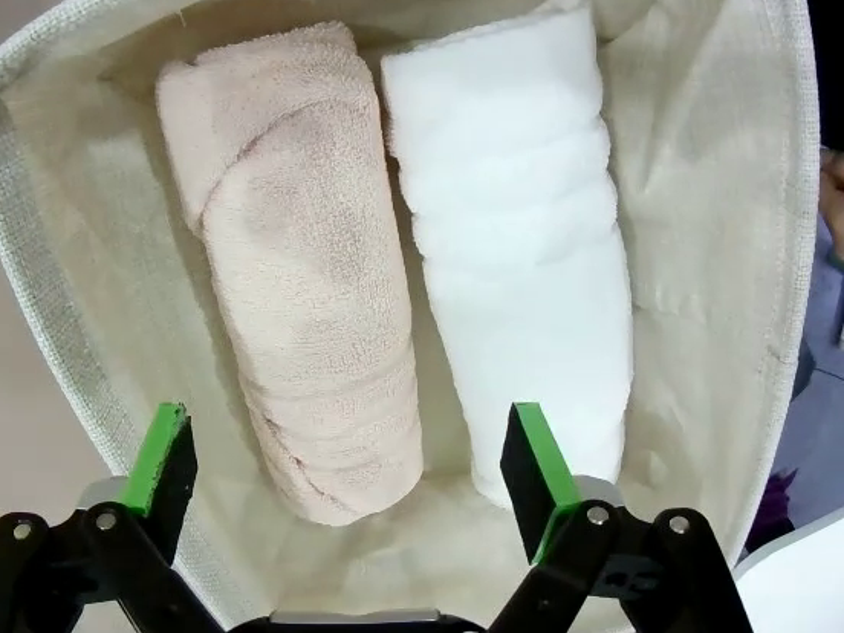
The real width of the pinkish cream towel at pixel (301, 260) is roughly 3 inches.
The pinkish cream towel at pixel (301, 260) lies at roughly 7 inches from the camera.
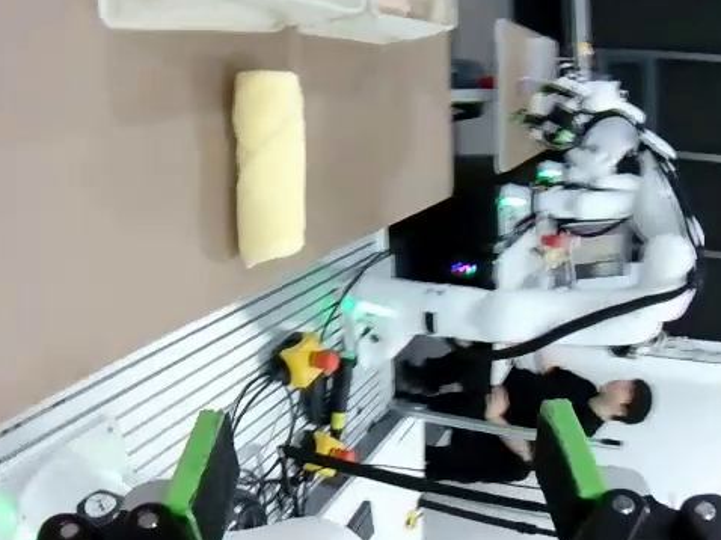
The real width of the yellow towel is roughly 3 inches.
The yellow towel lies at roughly 23 inches from the camera.
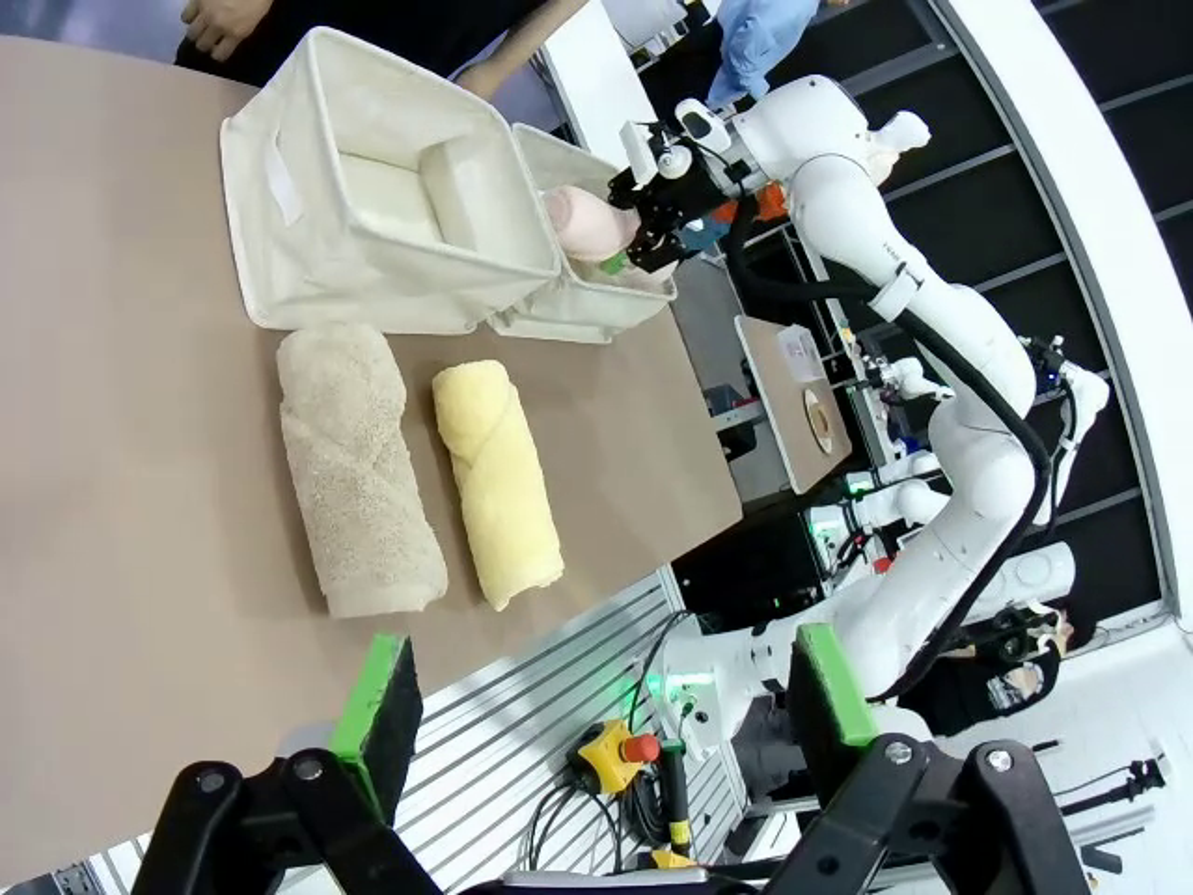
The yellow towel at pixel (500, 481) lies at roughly 23 inches from the camera.
